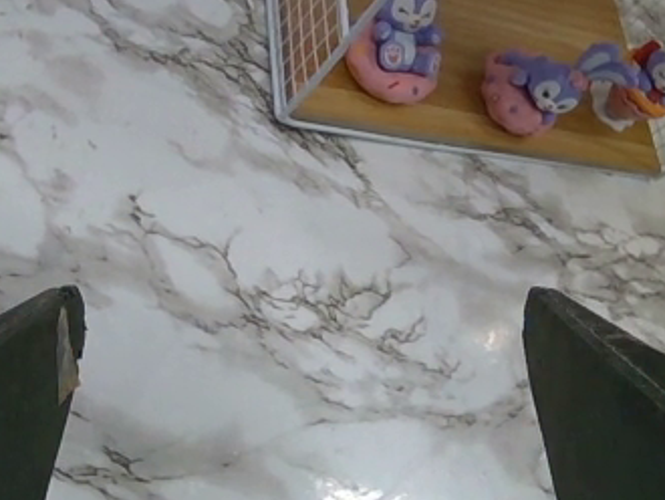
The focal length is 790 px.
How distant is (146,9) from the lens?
1.392ft

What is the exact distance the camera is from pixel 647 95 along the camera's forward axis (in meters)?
0.510

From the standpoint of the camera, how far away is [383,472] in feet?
1.311

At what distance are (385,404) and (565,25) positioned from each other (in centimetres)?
31.5

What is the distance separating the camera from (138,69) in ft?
1.346

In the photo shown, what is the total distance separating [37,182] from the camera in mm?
367

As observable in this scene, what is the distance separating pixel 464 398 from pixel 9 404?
34.3cm

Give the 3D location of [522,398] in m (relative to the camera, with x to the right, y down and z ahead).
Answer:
(0.109, 0.084, 0.454)

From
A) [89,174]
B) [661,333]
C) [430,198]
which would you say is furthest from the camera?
[661,333]

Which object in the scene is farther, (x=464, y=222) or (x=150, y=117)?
(x=464, y=222)

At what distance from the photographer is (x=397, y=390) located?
0.418 metres

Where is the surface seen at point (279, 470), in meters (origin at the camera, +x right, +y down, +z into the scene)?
(-0.025, 0.103, 0.375)

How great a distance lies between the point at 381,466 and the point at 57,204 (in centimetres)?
20.3

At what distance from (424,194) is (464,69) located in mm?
90

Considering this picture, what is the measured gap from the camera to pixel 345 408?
1.319 feet

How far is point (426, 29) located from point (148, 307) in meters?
0.222

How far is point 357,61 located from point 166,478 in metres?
0.241

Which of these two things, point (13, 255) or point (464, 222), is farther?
point (464, 222)

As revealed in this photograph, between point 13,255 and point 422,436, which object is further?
point 422,436

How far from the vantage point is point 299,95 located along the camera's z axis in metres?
0.415

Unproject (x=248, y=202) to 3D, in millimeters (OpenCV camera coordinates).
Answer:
(-44, -25, 414)

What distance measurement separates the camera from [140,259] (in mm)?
378

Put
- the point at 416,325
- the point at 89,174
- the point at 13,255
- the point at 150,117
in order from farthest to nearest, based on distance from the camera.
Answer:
1. the point at 416,325
2. the point at 150,117
3. the point at 89,174
4. the point at 13,255
